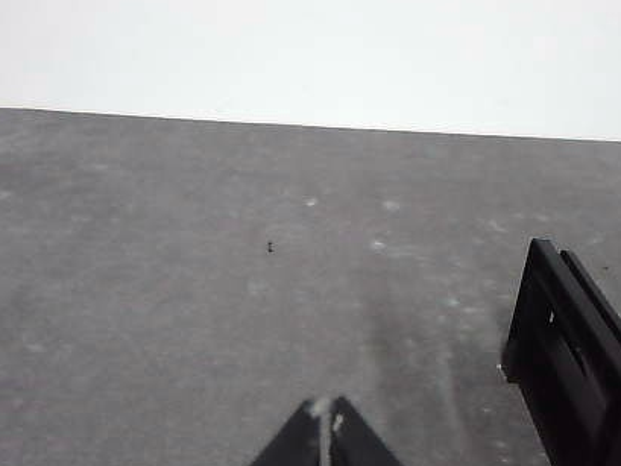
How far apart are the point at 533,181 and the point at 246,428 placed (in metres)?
0.408

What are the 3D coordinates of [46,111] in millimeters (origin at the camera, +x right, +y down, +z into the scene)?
(-275, -126, 734)

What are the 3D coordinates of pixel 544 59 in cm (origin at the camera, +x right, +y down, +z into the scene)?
(23.7, -17.6, 70.4)

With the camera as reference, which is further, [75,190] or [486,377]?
[75,190]

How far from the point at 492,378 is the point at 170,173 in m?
0.345

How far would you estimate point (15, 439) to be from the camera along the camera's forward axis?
305 mm

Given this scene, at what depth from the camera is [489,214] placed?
552 mm

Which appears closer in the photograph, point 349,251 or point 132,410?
point 132,410

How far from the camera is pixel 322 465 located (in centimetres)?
29.5

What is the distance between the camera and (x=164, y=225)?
0.506m

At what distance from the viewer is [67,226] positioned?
49.6 centimetres

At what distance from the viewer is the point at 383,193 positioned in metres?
0.580

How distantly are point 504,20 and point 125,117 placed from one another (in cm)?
39.8

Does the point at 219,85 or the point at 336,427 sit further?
the point at 219,85

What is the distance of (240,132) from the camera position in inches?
27.68

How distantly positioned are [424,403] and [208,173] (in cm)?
32.8

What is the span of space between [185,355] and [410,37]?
45.2 cm

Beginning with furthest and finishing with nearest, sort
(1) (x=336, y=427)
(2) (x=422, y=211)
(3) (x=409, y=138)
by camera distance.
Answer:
(3) (x=409, y=138), (2) (x=422, y=211), (1) (x=336, y=427)

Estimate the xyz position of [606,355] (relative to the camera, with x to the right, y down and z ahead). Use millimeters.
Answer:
(107, 45, 247)

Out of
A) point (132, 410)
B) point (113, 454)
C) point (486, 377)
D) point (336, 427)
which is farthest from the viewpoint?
point (486, 377)

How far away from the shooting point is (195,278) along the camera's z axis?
439 mm

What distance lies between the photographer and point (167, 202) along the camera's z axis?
1.780 feet

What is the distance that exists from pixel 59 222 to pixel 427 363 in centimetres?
28.7
